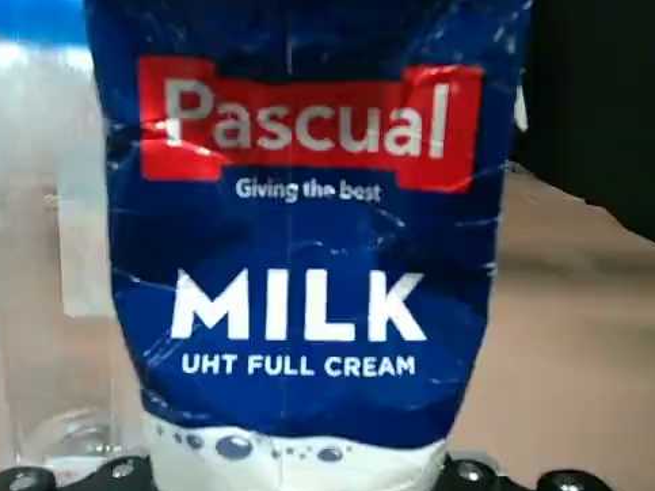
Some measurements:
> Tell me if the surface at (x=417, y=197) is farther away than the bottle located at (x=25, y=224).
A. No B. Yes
A. No
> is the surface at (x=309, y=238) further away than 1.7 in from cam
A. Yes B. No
A. Yes
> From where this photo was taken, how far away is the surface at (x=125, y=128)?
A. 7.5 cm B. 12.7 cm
A. 7.5 cm
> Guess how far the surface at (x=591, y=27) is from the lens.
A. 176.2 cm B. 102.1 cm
B. 102.1 cm
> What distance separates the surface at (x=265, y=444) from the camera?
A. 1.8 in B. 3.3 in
B. 3.3 in
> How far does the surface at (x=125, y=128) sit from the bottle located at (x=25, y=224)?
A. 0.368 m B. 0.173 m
B. 0.173 m
